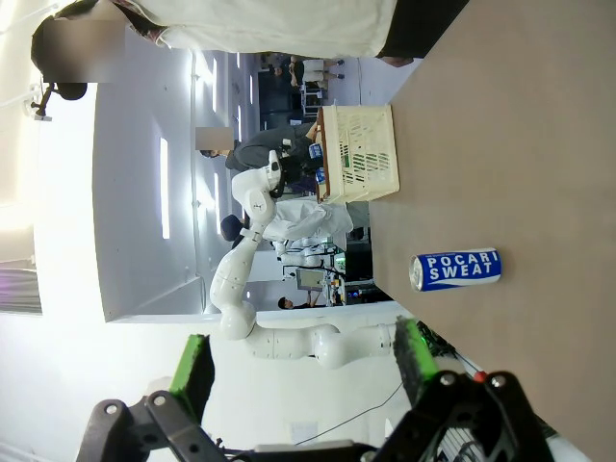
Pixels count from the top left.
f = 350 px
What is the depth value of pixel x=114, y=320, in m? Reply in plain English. From the viewpoint of this photo, pixel x=114, y=320 is 2.252 meters away.
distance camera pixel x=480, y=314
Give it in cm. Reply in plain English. The distance from the camera to pixel x=480, y=314 is 51.5 centimeters.
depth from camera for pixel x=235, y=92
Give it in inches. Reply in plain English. The depth of pixel x=235, y=92 is 231.7 inches.
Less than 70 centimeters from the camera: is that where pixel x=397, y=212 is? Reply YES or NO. NO.
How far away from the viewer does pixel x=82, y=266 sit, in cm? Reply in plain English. Pixel x=82, y=266 appears at a camera distance of 210.1 centimeters.
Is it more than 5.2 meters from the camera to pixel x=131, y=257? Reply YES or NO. NO.
